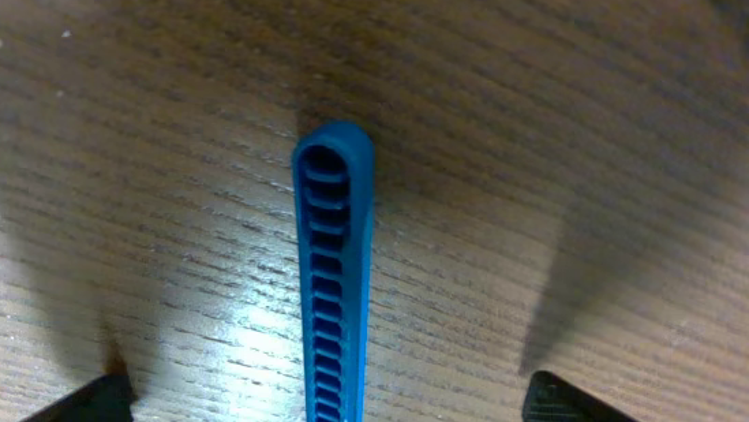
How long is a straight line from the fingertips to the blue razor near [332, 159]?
54 mm

